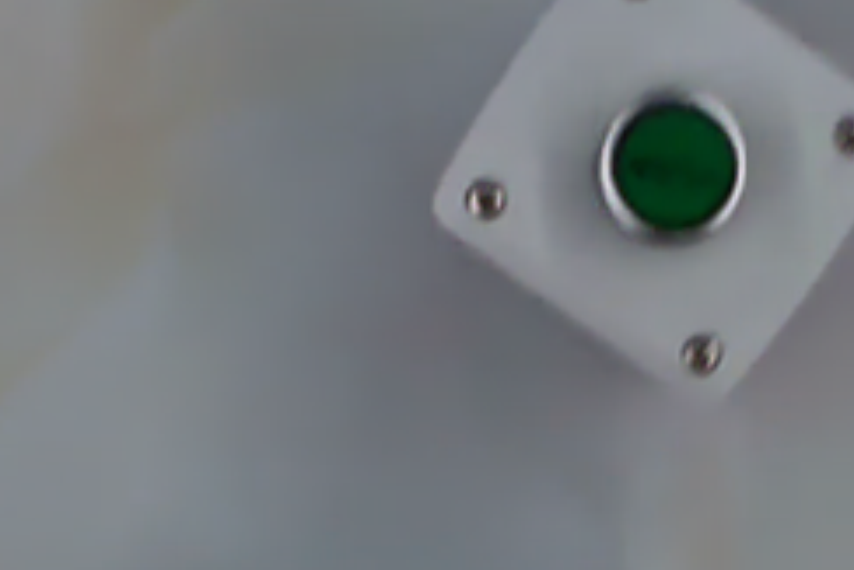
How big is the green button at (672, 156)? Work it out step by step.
True size ~ 2.5 cm
Edges: (672, 103), (672, 236)
Size in pixels = 236 - 103 = 133 px
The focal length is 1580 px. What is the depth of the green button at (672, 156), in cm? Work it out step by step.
Depth = focal length * true size / size in pixels = 1580 * 2.5 / 133 = 29.7 cm
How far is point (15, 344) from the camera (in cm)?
38.3
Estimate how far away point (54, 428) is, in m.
0.385
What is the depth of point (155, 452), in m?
0.387
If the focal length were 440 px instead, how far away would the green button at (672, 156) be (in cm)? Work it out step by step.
Depth = focal length * true size / size in pixels = 440 * 2.5 / 133 = 8.3 cm
